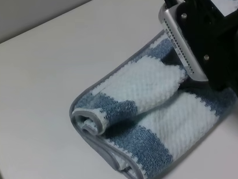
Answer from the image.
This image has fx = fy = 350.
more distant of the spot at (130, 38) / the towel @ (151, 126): The spot at (130, 38).
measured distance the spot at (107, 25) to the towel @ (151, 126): 9.4 inches.
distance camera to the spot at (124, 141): 17.1 inches.
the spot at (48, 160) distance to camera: 18.4 inches.
